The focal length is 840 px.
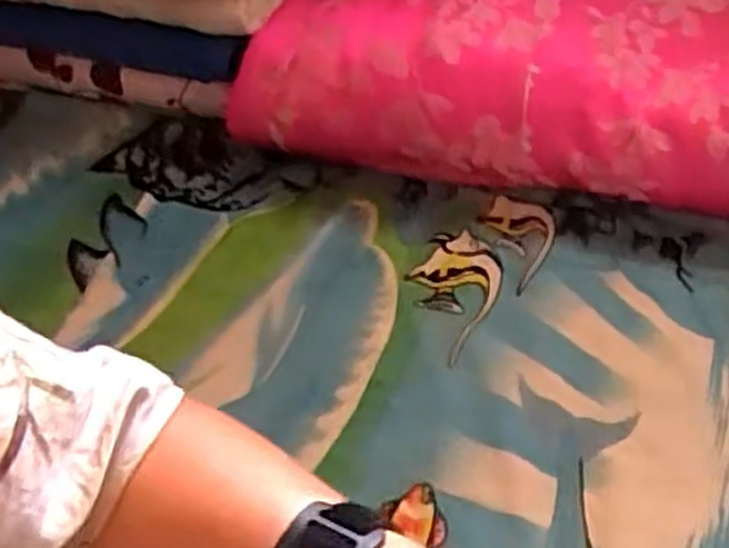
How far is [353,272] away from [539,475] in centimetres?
24.8

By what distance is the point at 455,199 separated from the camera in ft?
2.718

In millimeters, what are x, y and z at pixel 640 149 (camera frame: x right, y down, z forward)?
(245, -109, 705)

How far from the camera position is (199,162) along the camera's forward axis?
2.967 feet

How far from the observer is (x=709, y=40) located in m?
0.719

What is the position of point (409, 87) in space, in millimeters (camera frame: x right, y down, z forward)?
(42, -170, 754)

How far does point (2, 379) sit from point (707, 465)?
1.520ft

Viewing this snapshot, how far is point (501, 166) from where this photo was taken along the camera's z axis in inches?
29.56

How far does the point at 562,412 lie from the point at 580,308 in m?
0.097

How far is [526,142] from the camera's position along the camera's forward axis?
740mm

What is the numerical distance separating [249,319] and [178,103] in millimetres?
285

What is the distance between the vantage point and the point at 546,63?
2.376 feet

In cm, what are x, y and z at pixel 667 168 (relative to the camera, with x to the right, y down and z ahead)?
(26.5, -9.1, 69.3)

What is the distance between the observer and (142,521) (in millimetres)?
375

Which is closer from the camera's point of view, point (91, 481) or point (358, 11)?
point (91, 481)

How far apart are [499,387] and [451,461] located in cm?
6.9

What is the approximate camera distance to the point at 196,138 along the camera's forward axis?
0.924 m

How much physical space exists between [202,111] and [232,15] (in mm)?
114

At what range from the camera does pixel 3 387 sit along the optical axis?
34.1 cm
